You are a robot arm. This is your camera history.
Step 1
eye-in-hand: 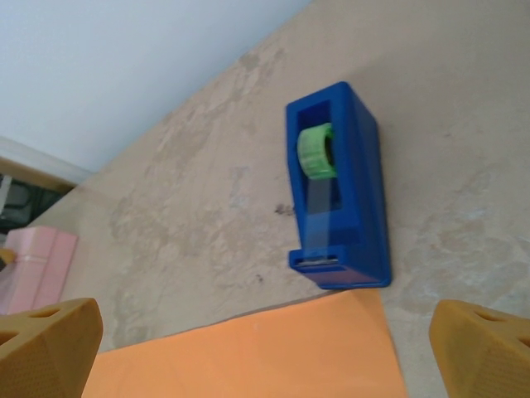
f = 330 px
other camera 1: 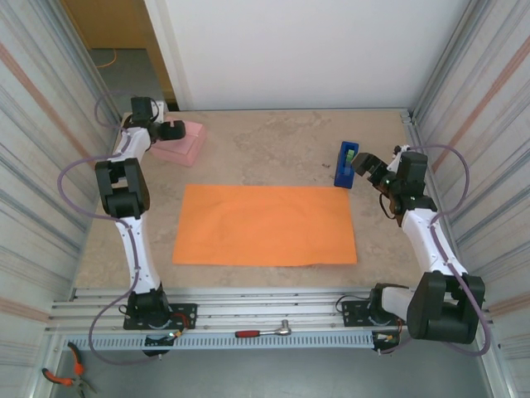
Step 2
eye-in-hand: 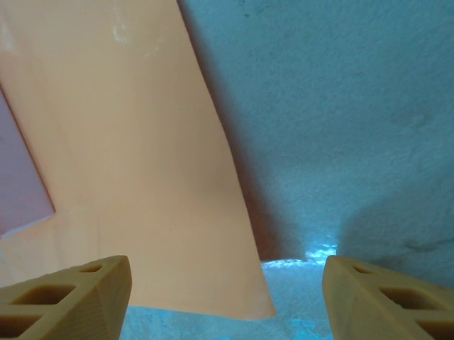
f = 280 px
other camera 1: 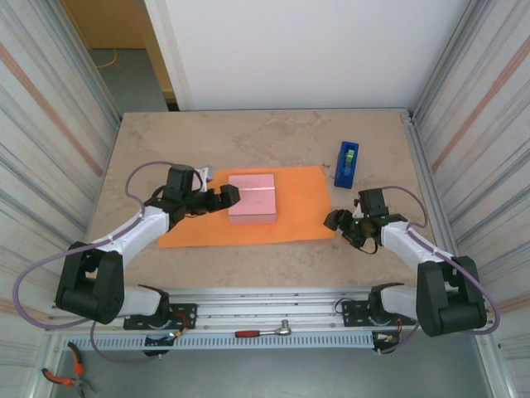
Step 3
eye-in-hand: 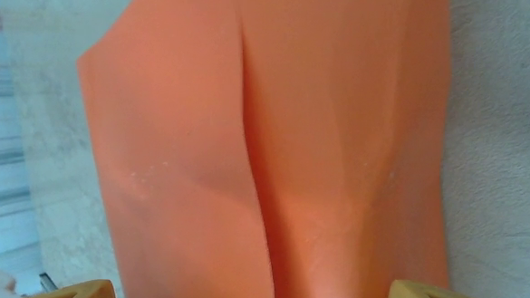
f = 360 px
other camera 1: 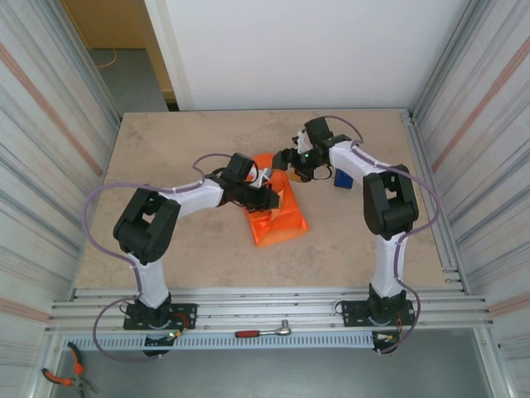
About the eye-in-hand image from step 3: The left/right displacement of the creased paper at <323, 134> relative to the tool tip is 0.019 m to the right.
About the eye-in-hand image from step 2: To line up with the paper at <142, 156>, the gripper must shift left.
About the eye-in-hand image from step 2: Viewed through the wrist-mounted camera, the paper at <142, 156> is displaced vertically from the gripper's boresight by 0.013 m up.
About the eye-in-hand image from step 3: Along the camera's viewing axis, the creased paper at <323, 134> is 0.095 m out.
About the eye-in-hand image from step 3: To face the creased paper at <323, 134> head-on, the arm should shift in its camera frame up.
